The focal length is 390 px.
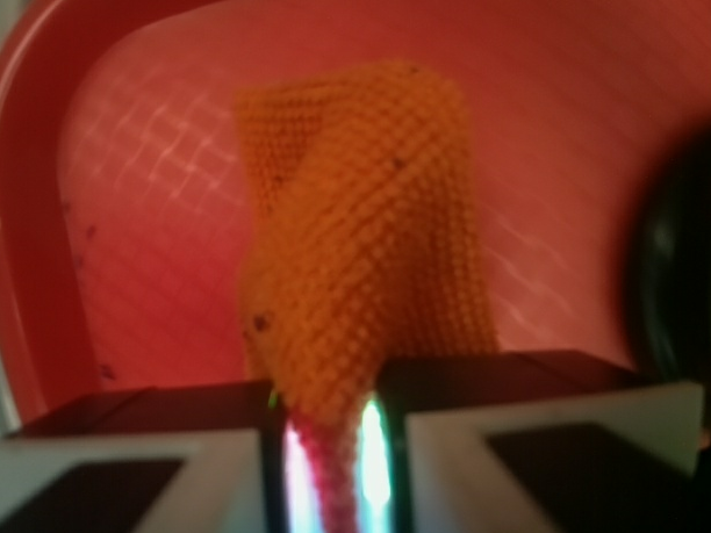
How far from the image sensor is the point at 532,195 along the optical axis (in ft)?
0.291

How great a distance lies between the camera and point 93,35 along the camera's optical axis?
0.089 m

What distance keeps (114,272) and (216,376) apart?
0.040m

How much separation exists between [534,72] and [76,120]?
11.7 centimetres

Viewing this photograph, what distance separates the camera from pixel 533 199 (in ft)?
0.291

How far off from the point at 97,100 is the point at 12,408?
0.318 ft

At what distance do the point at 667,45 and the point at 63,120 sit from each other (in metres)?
0.154

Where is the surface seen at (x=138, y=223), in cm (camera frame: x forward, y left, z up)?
(9.7, 5.7, 1.1)

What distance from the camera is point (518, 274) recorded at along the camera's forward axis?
92 mm

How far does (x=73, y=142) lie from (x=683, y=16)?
0.159 meters

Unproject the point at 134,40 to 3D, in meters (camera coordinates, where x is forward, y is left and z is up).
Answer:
(0.094, 0.058, 0.060)

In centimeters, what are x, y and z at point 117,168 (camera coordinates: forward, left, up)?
(9.6, 6.3, 2.6)

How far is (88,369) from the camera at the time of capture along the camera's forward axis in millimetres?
100

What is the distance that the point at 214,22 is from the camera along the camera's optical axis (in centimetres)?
9.2

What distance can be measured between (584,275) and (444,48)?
0.203 ft

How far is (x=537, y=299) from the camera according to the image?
0.092 metres

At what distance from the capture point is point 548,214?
89 mm

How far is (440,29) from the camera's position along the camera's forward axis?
88 millimetres
